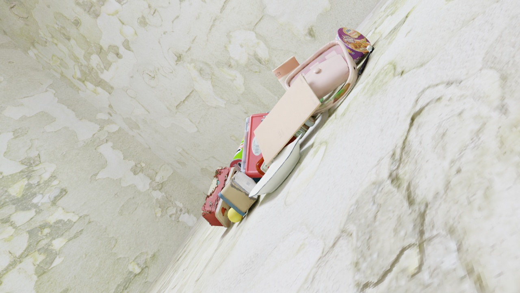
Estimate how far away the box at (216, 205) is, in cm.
109.9
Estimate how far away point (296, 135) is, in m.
0.94
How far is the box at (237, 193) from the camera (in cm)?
97.6
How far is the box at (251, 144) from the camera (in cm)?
113.4
